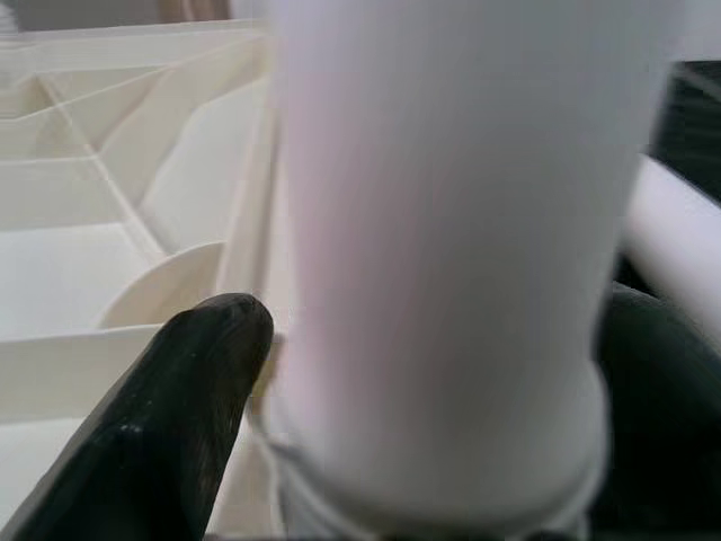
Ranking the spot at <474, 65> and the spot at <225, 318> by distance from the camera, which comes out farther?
the spot at <225, 318>
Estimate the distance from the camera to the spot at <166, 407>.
6.0 centimetres
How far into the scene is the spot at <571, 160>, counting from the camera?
6.1 centimetres
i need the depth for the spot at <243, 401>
7.3 centimetres
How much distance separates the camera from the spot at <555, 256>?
6.2 centimetres
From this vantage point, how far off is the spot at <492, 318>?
6.1 centimetres
